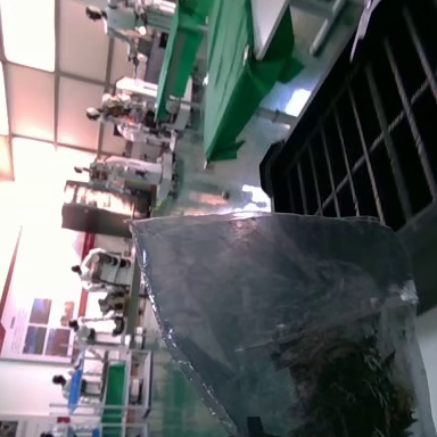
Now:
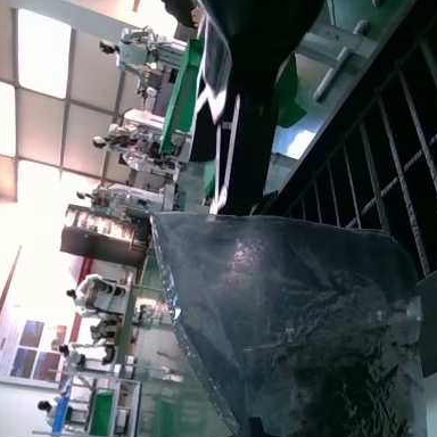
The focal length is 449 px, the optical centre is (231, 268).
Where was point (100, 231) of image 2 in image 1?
[100, 205]
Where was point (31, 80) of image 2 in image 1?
[18, 53]
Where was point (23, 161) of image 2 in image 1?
[17, 138]
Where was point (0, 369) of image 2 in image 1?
[12, 347]
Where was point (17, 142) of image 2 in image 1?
[9, 120]
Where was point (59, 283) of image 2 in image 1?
[64, 260]
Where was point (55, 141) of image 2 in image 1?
[47, 116]
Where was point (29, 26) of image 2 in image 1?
out of view
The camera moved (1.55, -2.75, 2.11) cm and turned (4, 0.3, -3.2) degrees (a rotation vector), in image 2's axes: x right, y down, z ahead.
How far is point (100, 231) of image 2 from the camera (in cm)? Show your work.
In image 1: (100, 205)
Lens distortion: small
With the camera's turn undone = (100, 205) rotated by (-4, -0.3, 3.2) degrees = (101, 229)
Disparity in y = 229 - 231 = -2 px, too small to triangulate
Depth by eye ≈ 805.0 cm
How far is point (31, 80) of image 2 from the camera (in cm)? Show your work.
In image 1: (18, 53)
Lens distortion: small
With the camera's turn undone = (18, 53) rotated by (-4, -0.3, 3.2) degrees = (33, 79)
Disparity in x = 33 - 31 = 2 px, too small to triangulate
Depth by eye ≈ 711.0 cm
